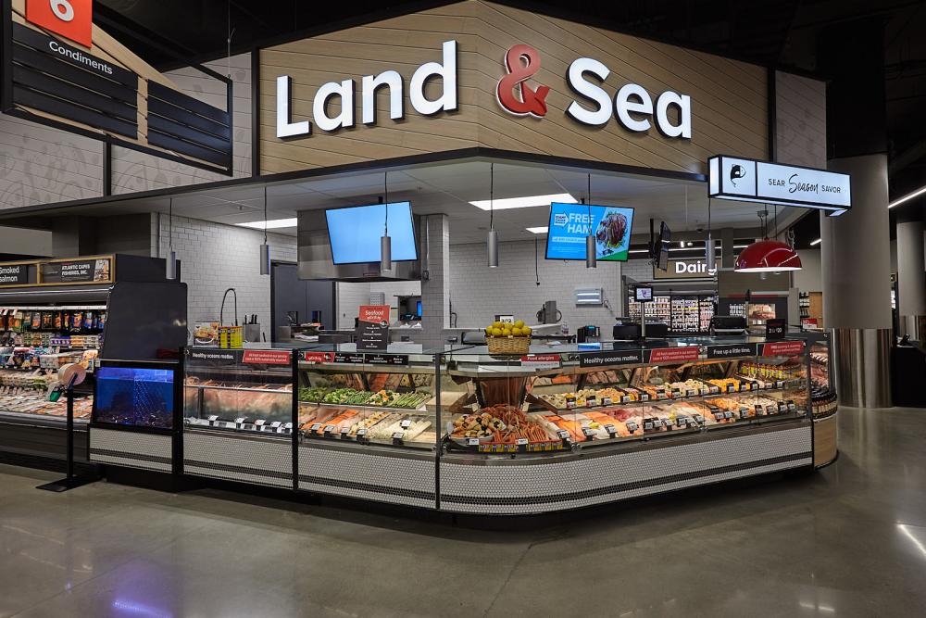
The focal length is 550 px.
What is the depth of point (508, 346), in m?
3.990
